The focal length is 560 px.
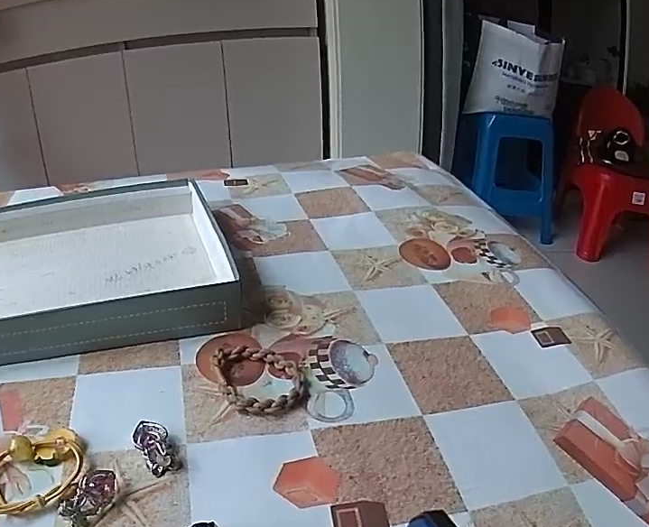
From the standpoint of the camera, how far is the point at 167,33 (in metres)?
1.465

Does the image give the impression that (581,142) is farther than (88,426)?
Yes

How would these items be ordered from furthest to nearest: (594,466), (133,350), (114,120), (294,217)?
1. (114,120)
2. (294,217)
3. (133,350)
4. (594,466)

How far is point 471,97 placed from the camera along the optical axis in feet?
5.572

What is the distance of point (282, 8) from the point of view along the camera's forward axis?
1.511 m

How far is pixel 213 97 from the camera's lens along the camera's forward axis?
1593mm

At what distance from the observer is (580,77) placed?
1.980 meters

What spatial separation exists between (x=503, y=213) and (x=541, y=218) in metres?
0.161

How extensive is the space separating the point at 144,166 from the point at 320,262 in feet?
4.420

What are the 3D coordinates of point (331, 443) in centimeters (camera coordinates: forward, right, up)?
(27.0, 0.6, -8.9)

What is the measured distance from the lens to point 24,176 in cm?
153.3

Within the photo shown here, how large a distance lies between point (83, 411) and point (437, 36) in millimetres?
1529

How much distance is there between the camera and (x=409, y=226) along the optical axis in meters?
0.506

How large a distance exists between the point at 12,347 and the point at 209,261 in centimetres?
17.4

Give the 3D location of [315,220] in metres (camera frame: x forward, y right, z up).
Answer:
(0.516, -0.008, 0.040)

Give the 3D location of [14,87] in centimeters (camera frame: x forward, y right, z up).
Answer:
(140.0, -86.2, 56.0)

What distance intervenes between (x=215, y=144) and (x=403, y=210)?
1.240 meters

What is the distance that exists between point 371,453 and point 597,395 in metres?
0.158

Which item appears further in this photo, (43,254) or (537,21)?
(537,21)

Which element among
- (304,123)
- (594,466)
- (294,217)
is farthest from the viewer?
(304,123)

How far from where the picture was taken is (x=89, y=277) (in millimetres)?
398

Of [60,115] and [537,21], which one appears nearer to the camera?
[60,115]

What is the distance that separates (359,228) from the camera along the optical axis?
501 mm
